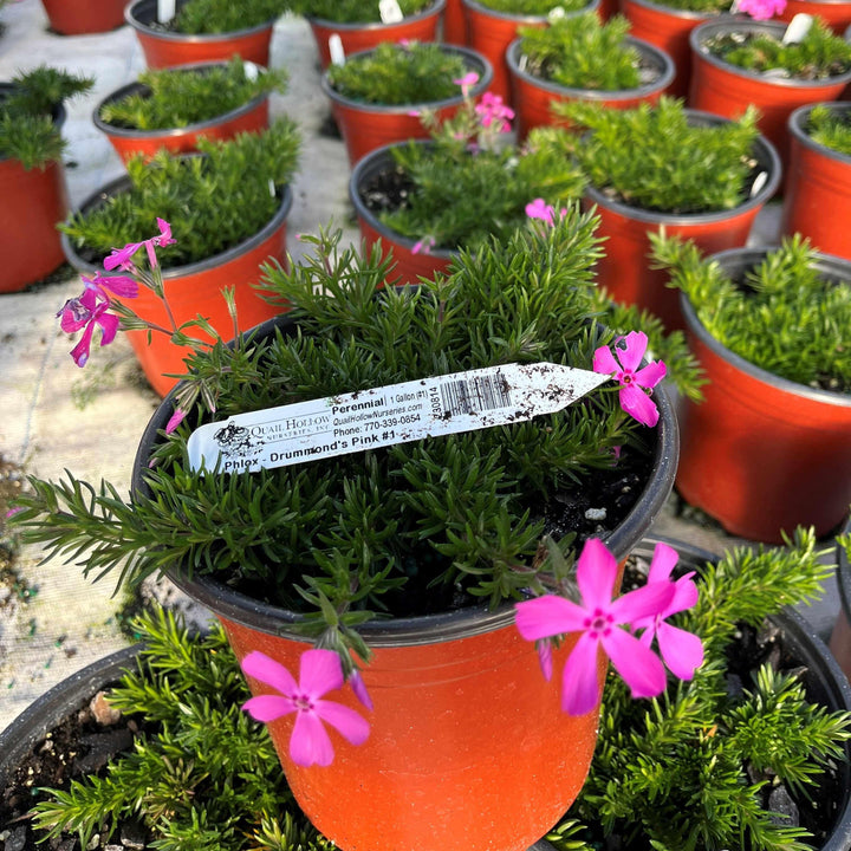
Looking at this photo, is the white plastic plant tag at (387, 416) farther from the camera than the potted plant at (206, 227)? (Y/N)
N
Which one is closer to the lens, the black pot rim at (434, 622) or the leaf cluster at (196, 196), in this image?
The black pot rim is the nearer one.
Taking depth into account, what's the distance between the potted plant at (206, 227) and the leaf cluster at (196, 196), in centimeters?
2.3cm
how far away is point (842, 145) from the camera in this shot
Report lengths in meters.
Depth: 0.780m.
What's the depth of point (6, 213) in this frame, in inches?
32.0in or so.
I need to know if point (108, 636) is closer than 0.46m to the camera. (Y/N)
N
